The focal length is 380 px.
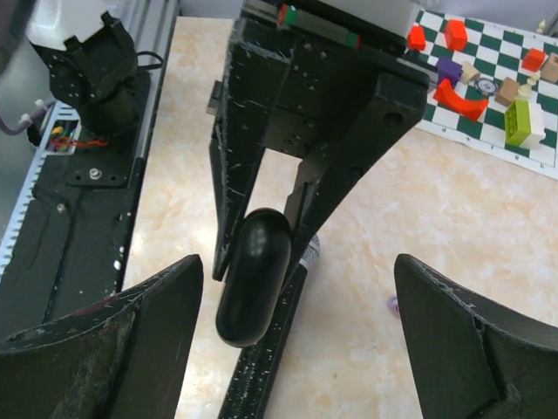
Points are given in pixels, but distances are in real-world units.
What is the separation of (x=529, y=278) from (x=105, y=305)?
1.571 ft

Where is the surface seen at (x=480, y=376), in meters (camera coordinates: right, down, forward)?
(0.042, 0.035, 0.075)

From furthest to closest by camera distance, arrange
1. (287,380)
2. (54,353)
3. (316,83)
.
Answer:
(287,380) → (316,83) → (54,353)

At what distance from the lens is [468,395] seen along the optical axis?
81 millimetres

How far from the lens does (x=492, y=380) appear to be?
71 millimetres

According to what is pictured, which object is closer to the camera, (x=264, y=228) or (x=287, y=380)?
(x=264, y=228)

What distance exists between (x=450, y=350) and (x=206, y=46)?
0.615 m

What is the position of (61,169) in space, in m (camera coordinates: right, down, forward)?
(-0.263, -0.048, 0.477)

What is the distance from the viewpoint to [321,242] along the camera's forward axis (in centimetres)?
44.4

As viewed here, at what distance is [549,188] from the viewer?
19.33 inches

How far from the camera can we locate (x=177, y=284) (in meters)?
0.120

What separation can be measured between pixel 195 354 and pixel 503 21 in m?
0.800

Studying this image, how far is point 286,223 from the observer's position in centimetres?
17.5

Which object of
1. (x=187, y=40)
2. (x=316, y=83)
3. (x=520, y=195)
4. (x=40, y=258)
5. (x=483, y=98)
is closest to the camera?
(x=316, y=83)

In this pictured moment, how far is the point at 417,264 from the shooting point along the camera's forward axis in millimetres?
126

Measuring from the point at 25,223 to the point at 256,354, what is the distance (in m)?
0.299

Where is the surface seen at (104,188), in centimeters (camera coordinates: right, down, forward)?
(-20.8, -2.5, 46.7)

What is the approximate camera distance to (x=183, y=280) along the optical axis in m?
0.127

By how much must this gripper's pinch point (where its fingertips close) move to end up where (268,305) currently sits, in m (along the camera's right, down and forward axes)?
(-0.013, 0.022, 0.020)

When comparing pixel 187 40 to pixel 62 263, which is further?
pixel 187 40

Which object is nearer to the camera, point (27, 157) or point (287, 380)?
point (287, 380)

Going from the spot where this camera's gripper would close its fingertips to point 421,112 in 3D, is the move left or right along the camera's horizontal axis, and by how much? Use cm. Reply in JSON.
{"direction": "right", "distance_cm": 4.4}

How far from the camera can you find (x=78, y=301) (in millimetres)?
402

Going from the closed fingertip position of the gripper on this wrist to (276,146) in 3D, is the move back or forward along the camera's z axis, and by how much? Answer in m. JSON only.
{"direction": "forward", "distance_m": 0.058}

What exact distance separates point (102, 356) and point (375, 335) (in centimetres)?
35.8

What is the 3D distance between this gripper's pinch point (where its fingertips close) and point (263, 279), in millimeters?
23

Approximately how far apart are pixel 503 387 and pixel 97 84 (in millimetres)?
440
